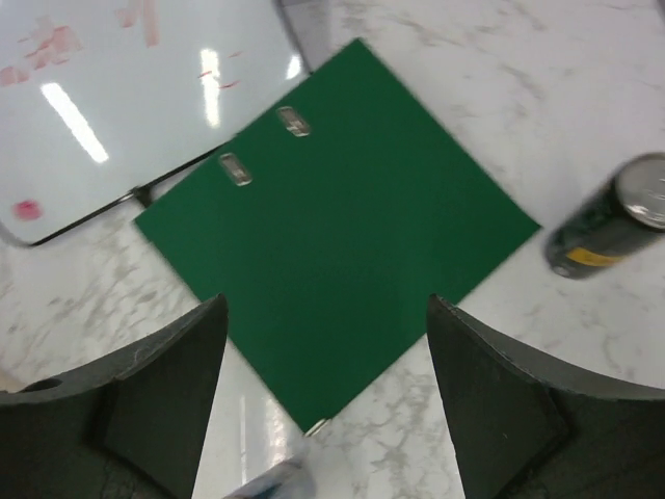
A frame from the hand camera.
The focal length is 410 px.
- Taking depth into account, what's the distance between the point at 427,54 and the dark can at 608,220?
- 32.5 centimeters
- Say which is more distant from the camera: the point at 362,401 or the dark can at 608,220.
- the point at 362,401
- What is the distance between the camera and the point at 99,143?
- 46.2 centimeters
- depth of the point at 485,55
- 49.0 centimeters
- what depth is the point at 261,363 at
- 40.0 centimeters
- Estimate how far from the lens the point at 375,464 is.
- 37.5 centimeters
